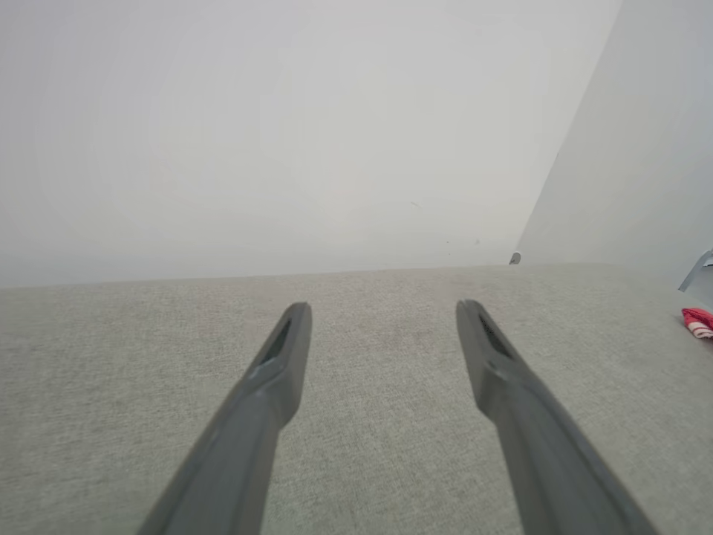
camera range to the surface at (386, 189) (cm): 51
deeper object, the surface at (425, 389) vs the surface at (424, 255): surface at (424, 255)
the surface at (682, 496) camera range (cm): 19
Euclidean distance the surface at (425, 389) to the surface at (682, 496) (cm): 16
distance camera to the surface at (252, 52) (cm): 36
